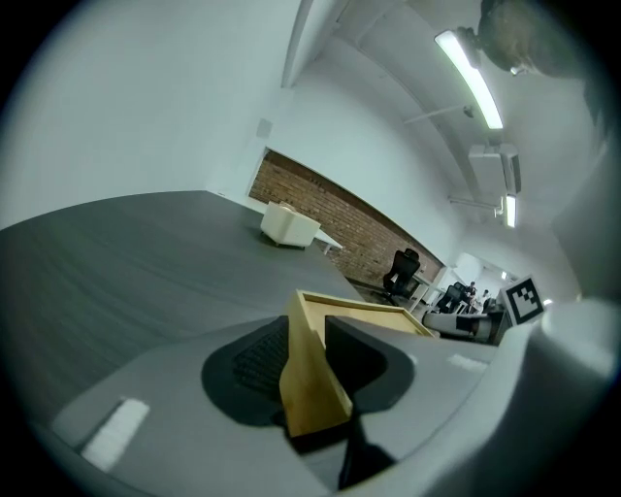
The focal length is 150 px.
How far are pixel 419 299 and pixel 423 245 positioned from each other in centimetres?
121.8

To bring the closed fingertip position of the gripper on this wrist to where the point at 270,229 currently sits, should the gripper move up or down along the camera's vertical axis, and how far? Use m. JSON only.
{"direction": "up", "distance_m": 0.120}

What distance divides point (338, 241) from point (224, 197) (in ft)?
5.865

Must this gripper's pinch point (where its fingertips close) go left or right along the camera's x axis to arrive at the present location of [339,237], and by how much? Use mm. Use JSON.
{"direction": "right", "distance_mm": 477}

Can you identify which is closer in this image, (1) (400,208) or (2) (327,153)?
(2) (327,153)

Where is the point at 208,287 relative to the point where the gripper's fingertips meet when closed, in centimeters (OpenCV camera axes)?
(-15.6, 0.4, 7.8)

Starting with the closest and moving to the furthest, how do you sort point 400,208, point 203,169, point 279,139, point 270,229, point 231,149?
point 270,229 → point 203,169 → point 231,149 → point 279,139 → point 400,208

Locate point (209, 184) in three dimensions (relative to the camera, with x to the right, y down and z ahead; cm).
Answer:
(-68.4, -44.2, 84.6)

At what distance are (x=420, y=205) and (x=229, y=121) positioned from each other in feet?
10.271

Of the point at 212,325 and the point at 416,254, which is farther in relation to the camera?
the point at 416,254

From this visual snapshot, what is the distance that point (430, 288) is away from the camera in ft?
12.251

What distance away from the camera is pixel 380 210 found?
2.180 m

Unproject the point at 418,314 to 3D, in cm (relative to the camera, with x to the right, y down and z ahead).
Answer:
(248.8, 147.3, 269.8)

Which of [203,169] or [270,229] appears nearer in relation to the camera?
[270,229]

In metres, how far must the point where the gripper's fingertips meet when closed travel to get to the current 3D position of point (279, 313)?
0.129

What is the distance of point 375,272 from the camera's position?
2.779m

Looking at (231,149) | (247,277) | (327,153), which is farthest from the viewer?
(327,153)

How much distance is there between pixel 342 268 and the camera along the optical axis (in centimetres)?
253.2

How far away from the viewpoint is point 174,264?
18.4 cm

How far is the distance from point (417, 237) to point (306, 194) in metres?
2.454

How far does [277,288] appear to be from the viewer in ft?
0.906

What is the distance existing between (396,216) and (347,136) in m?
1.532

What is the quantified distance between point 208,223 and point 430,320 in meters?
0.560

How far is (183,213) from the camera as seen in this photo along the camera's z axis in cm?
36.1

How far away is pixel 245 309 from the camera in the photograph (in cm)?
19.2

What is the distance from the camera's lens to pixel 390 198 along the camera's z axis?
2.143 metres

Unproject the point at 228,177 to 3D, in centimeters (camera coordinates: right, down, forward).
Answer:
(-74.5, -67.0, 118.2)
